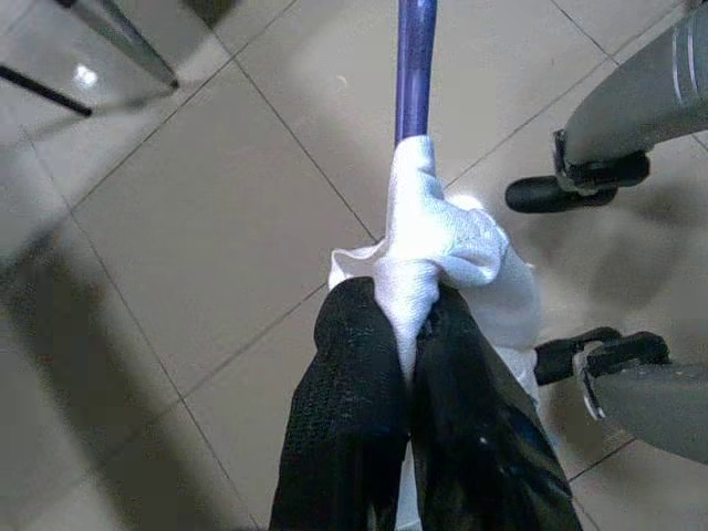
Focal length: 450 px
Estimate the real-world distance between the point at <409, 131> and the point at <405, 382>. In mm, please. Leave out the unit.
52
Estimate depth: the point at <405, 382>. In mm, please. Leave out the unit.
66
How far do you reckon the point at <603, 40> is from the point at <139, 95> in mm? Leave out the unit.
1000
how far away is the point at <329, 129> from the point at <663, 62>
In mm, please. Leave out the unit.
675
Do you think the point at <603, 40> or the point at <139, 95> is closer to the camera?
point at <603, 40>
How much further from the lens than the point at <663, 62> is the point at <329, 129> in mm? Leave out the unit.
591
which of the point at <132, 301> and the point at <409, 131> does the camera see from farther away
point at <132, 301>
